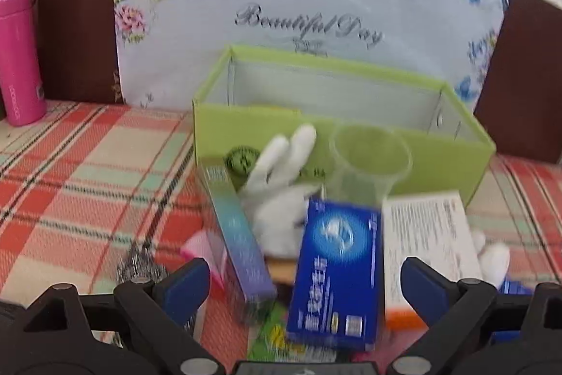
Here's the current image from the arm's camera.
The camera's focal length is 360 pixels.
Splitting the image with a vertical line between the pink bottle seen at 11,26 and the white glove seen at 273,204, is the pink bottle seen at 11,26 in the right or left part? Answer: left
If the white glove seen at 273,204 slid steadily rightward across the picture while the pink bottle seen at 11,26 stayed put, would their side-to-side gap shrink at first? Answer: no
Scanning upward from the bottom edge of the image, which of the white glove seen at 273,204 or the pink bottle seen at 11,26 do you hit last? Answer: the pink bottle
